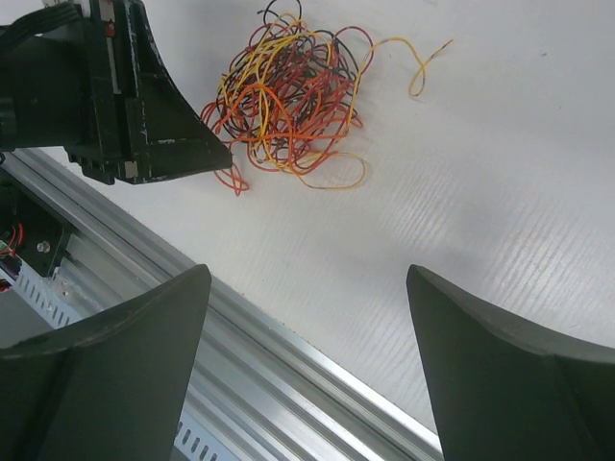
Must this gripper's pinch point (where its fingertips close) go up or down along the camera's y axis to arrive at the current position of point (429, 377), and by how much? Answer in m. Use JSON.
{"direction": "down", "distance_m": 0.030}

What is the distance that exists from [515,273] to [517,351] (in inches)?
7.87

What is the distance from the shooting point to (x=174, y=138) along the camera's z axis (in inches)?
9.33

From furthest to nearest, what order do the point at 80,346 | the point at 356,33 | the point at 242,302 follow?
the point at 242,302 → the point at 356,33 → the point at 80,346

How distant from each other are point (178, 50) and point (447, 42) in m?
0.238

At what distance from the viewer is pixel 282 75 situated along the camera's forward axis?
0.902ft

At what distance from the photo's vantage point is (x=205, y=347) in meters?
0.343

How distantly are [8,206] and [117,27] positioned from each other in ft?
1.089

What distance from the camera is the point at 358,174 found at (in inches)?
11.18

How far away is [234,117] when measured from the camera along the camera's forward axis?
0.986 ft

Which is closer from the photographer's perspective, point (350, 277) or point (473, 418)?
point (473, 418)

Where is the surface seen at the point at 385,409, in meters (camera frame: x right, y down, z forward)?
(0.059, 0.132, 0.283)

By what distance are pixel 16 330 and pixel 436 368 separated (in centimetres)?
51.9

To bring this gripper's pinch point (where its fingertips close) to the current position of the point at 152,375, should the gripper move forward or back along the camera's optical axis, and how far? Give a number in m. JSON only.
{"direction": "back", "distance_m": 0.051}

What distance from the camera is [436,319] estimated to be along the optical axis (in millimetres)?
116

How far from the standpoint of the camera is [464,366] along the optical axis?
9.5cm

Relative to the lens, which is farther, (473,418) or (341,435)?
(341,435)

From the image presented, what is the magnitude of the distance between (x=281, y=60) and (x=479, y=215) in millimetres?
181

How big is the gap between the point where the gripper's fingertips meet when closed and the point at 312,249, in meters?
0.151

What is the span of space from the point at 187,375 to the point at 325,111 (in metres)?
0.212

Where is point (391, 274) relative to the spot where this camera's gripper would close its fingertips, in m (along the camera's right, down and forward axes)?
(0.063, 0.011, 0.128)

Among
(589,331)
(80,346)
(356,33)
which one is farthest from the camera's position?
(356,33)

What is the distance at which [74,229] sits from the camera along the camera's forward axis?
40.7 centimetres

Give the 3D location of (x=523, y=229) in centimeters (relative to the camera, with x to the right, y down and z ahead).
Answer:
(14.0, -0.4, 24.4)

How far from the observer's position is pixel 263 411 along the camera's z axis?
0.321 m

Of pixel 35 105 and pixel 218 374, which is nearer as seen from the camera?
pixel 35 105

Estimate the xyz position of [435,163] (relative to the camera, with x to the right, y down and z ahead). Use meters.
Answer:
(0.089, -0.051, 0.263)
